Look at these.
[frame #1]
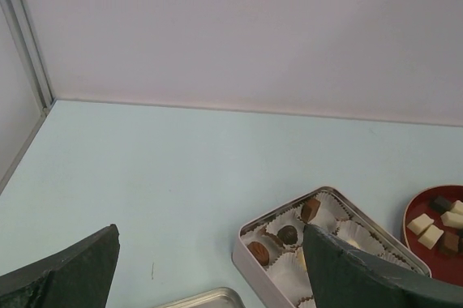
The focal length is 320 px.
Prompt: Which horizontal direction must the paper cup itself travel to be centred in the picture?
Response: Left.

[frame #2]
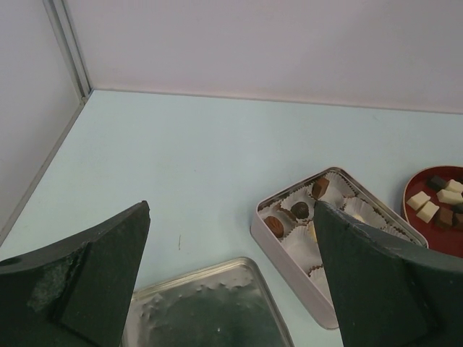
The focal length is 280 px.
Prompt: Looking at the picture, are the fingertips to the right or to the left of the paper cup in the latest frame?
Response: Left.

